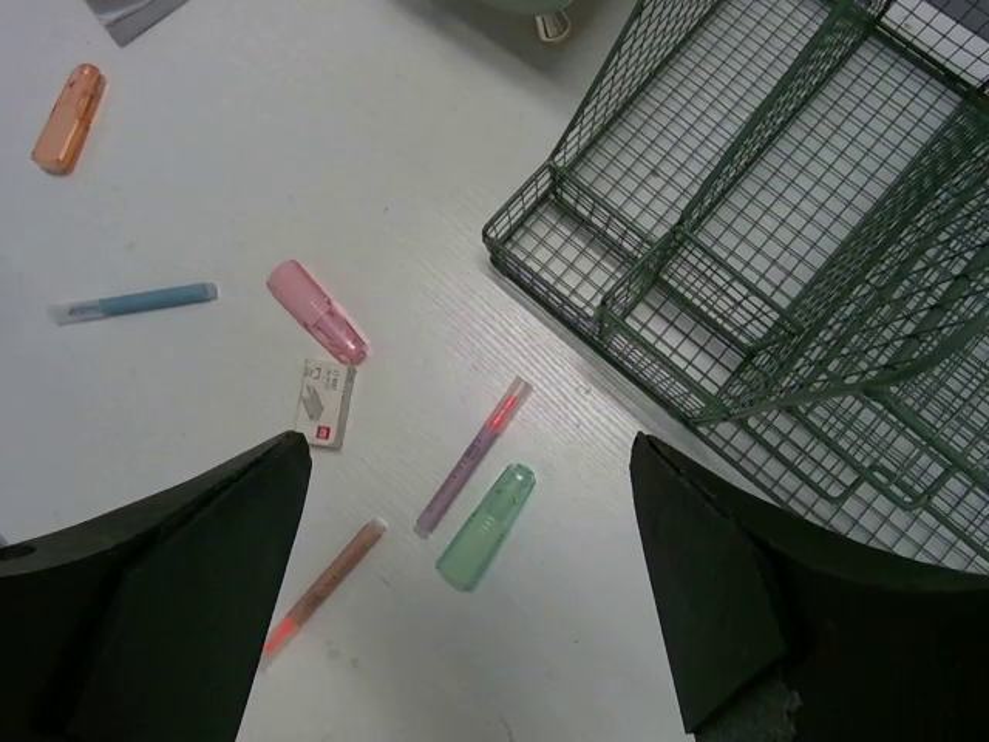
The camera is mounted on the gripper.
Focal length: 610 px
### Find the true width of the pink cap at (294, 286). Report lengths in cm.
approximately 2.5 cm

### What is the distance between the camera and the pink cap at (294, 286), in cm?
approximately 41.1 cm

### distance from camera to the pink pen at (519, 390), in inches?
approximately 15.6 in

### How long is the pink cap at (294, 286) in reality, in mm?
approximately 88 mm

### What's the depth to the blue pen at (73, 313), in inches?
approximately 16.8 in

